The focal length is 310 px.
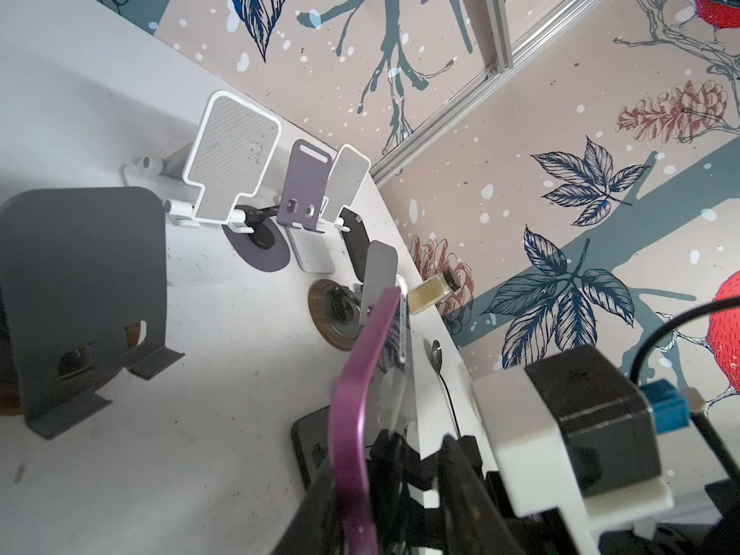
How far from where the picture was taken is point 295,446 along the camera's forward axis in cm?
27.2

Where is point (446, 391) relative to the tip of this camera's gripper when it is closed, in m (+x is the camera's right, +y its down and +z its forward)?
(0.135, 0.145, 0.469)

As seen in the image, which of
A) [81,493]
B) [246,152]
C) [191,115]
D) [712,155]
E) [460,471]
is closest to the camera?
[460,471]

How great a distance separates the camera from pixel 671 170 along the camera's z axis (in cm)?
56.3

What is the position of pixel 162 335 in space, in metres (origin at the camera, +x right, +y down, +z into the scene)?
(-0.128, 0.033, 0.204)

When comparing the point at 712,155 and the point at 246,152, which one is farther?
the point at 712,155

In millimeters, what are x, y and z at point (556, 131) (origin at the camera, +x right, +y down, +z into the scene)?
(427, -312, 674)

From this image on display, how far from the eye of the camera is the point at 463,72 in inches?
28.47

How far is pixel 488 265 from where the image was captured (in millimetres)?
752

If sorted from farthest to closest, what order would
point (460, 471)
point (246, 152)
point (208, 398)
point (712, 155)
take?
point (712, 155) > point (246, 152) > point (208, 398) > point (460, 471)

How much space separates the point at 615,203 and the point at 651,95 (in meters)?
0.211

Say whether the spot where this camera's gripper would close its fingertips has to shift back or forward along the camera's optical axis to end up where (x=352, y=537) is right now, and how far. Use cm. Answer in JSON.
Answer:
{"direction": "back", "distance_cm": 2.4}

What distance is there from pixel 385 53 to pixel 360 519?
2.330 feet

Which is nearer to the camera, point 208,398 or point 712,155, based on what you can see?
point 208,398

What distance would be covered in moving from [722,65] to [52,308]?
96.2 cm

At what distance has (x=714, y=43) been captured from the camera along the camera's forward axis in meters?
0.531

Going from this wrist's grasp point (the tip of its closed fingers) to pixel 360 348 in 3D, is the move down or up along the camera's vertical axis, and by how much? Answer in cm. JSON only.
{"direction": "up", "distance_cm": 3.1}

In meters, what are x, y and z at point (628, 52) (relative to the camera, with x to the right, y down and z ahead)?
(0.544, -0.443, 0.604)

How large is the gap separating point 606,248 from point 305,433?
67.7 centimetres

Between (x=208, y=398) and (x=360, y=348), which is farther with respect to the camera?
(x=208, y=398)

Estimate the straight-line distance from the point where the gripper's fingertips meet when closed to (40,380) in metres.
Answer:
0.164

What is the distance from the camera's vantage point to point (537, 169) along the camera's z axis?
69.3cm

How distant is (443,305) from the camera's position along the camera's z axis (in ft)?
2.664

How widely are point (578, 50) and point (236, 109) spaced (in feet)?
2.595

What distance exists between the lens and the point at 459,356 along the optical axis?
0.710 m

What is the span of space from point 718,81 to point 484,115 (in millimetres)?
436

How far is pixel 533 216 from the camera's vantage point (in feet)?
2.284
